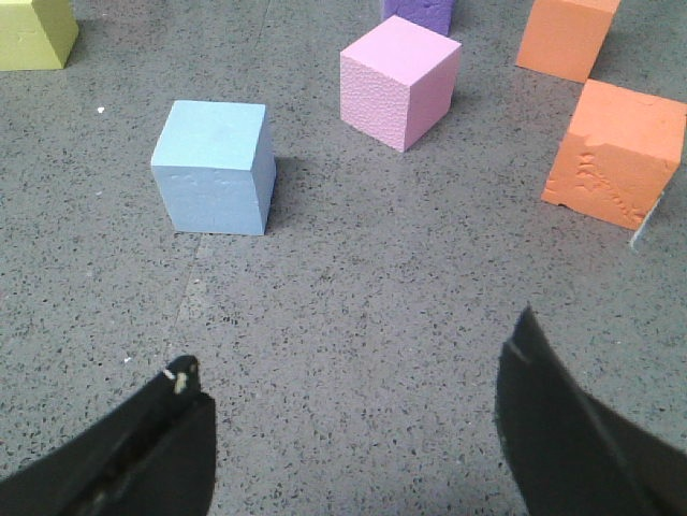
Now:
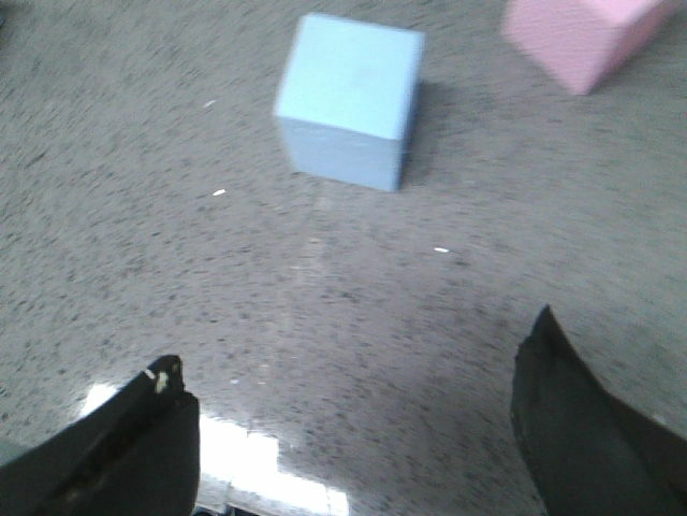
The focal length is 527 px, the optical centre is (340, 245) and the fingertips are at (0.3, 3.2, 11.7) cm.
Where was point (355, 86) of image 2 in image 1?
[217, 140]
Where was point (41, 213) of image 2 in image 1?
out of view
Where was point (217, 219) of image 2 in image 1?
[104, 279]
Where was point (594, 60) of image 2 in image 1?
[405, 120]
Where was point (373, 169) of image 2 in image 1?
[241, 210]
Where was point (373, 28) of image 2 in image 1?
[230, 103]
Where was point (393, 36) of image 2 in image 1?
[246, 107]
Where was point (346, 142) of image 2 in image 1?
[213, 183]
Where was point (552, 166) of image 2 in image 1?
[387, 200]
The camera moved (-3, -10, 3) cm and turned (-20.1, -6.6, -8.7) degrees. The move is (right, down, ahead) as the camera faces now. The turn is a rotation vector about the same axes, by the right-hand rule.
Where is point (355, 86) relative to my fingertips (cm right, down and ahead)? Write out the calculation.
Match in image 1: (217, 140)
Lens distortion: small
With the camera's turn undone = (217, 140) rotated by (20.1, 6.6, 8.7) degrees = (301, -87)
Parallax in y = -87 − 86 = -173 px
Pixels from centre = -87 − 245 = -332 px
Depth = (focal length × move down − pixels from centre × move ahead) / parallax = (527 × (-10) − (-332) × 3) / (-173) = (-5270 − (-996)) / (-173) = -4274 / (-173) = 24.7 cm
Right of the camera = (x − centre x) × depth / focal length = (355 − 340) × 24.7 / 527 = 0.7 cm
Down from the camera = (y − centre y) × depth / focal length = (86 − 245) × 24.7 / 527 = -7.5 cm
Offset = (right, down, depth) − fingertips = (0.7, -7.5, 24.7) − (0.3, 3.2, 11.7) = (0.4, -10.7, 13.0) cm
Would closing now pinch that exact spot? no
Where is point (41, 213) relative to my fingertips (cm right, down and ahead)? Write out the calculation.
Match in image 1: out of view, so can't triangulate
Depth by eye ≈ 30.1 cm
Right of the camera ≈ -16.9 cm
Down from the camera ≈ -1.8 cm
Offset = (right, down, depth) − fingertips = (-16.9, -1.8, 30.1) − (0.3, 3.2, 11.7) = (-17.2, -5.0, 18.4) cm
Would closing now pinch that exact spot? no
